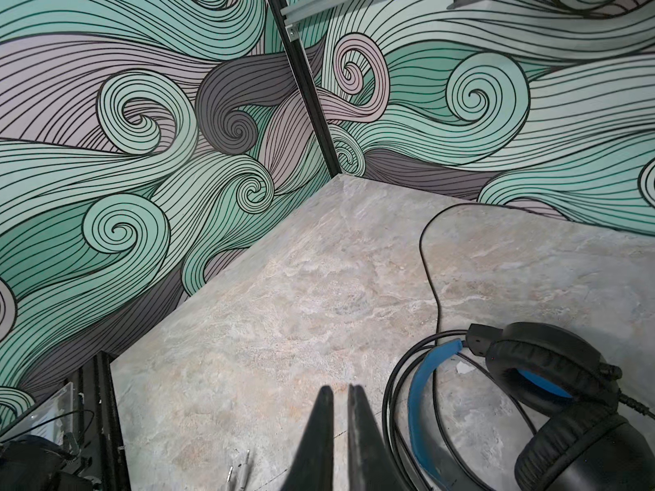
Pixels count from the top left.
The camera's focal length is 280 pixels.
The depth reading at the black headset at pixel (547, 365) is 0.24 m.
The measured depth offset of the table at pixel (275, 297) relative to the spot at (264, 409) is 0.16 m.
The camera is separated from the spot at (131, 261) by 0.63 m.
